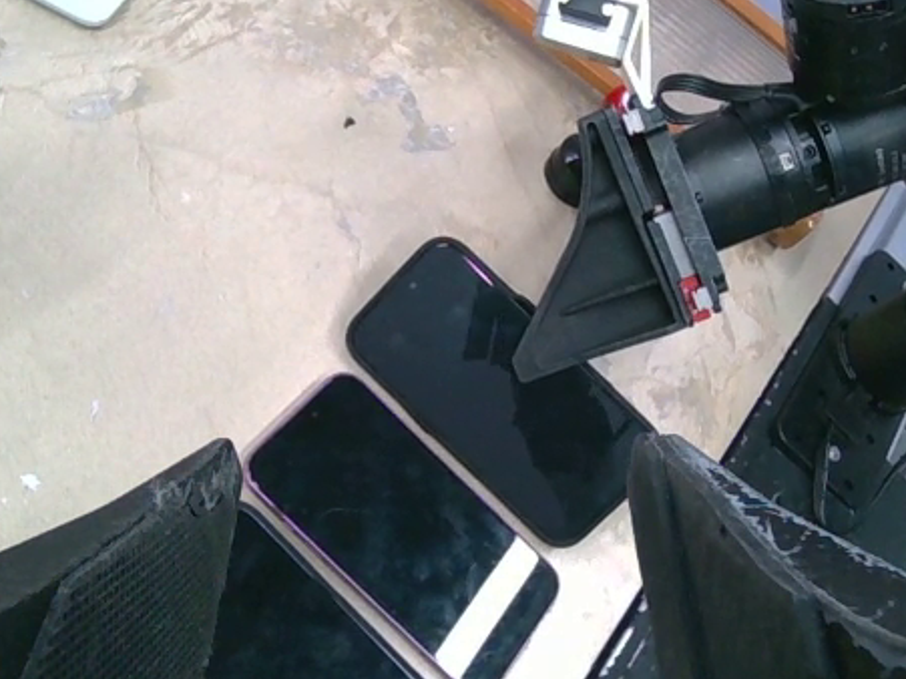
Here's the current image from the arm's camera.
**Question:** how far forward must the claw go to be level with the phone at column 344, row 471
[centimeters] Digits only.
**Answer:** 12.4

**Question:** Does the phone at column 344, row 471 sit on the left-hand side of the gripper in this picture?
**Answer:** yes

